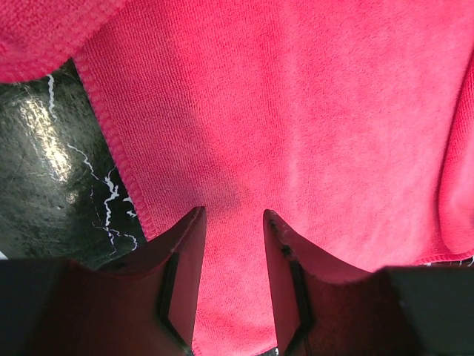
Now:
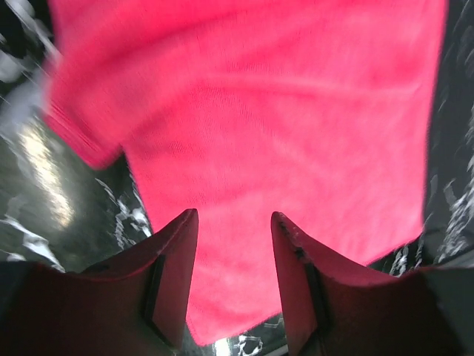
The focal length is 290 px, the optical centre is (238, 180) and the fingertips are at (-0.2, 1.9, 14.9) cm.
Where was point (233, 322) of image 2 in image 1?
[252, 341]
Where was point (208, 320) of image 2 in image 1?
[219, 340]
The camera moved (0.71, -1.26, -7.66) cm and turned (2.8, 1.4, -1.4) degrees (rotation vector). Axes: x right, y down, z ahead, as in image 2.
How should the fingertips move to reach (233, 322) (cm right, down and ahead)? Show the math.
Same point in image 1: (252, 341)
Lens distortion: small
With the camera's turn undone = (252, 341) rotated by (-2.8, -1.4, 1.4) degrees = (241, 360)
Shift in y = 360 - 322 = 38 px
Pixels from centre = 360 - 180 = 180 px
Depth = (focal length × move down - pixels from centre × move ahead) / shift = (290 × (-1.26) - 180 × (-7.66)) / 38 = (-365.4 - (-1378.8)) / 38 = 1013.4 / 38 = 26.7 cm
Right of the camera ≈ -0.4 cm
Down from the camera ≈ 13.3 cm
From the fingertips = (right, down, depth) - fingertips = (-0.4, 13.3, 26.7) - (-0.2, 1.9, 14.9) = (-0.2, 11.4, 11.8) cm
Between the fingers? no
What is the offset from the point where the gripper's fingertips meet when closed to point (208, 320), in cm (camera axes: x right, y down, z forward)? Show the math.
Same point in image 1: (219, 340)
Lens distortion: small
With the camera's turn undone = (219, 340) rotated by (-2.8, -1.4, 1.4) degrees = (207, 359)
Shift in y = 359 - 320 = 39 px
Pixels from centre = 359 - 180 = 179 px
Depth = (focal length × move down - pixels from centre × move ahead) / shift = (290 × (-1.26) - 179 × (-7.66)) / 39 = (-365.4 - (-1371.14)) / 39 = 1005.74 / 39 = 25.8 cm
Right of the camera ≈ -2.6 cm
Down from the camera ≈ 12.6 cm
From the fingertips = (right, down, depth) - fingertips = (-2.6, 12.6, 25.8) - (-0.2, 1.9, 14.9) = (-2.4, 10.7, 10.9) cm
Between the fingers? no
